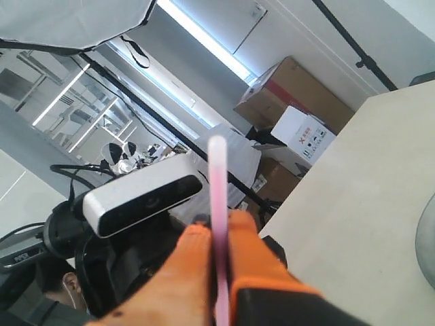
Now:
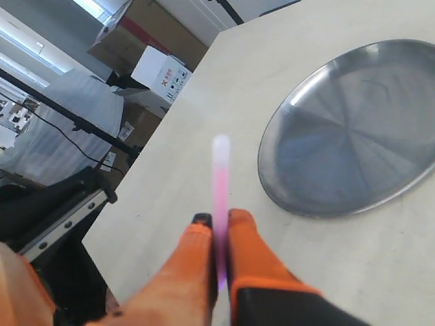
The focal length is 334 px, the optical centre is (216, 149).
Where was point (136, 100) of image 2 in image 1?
[272, 154]
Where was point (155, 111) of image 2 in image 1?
[289, 166]
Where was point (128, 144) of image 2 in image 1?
[261, 196]
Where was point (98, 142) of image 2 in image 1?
[233, 191]
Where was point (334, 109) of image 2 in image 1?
out of view
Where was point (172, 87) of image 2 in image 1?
[309, 145]
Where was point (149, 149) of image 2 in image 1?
[286, 206]
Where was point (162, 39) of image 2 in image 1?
[302, 99]
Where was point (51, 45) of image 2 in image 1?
[205, 103]
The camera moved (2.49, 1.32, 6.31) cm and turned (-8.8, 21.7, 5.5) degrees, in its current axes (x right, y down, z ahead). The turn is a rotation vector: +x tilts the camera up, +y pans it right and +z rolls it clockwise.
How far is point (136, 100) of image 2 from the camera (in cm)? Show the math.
In image 1: (272, 154)
Lens distortion: small
Without the rotation = (272, 154) rotated by (8.8, -21.7, -5.5) degrees = (141, 102)
Parallax in x = 141 - 136 = 5 px, too small to triangulate
Depth ≈ 257.3 cm
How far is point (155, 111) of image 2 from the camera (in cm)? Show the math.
In image 1: (289, 166)
Lens distortion: small
Without the rotation = (289, 166) rotated by (8.8, -21.7, -5.5) degrees = (160, 113)
Parallax in x = 160 - 155 = 5 px, too small to triangulate
Depth ≈ 261.5 cm
